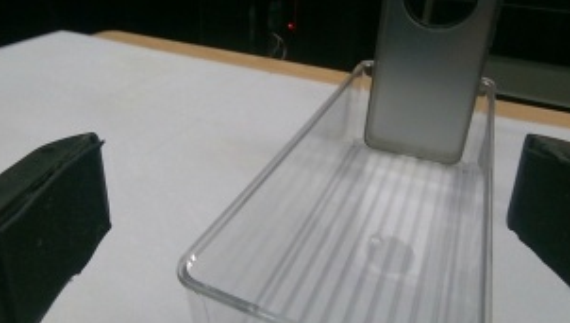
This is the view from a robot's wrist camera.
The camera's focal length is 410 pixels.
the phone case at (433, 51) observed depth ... 31 centimetres
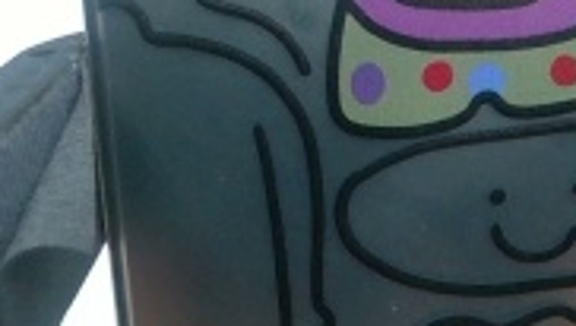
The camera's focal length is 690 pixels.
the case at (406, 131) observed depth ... 8 centimetres
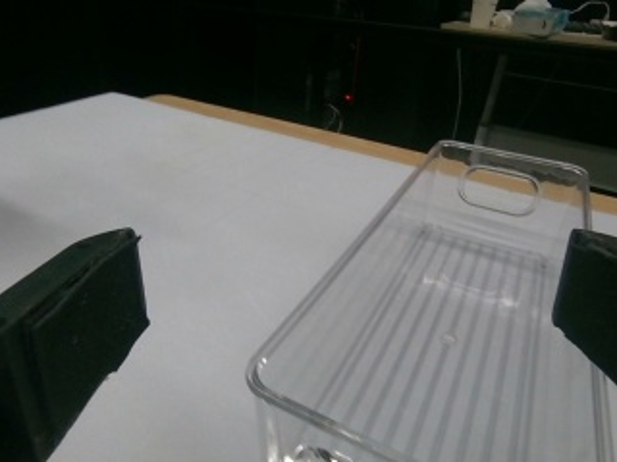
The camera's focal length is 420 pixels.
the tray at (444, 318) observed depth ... 26 centimetres
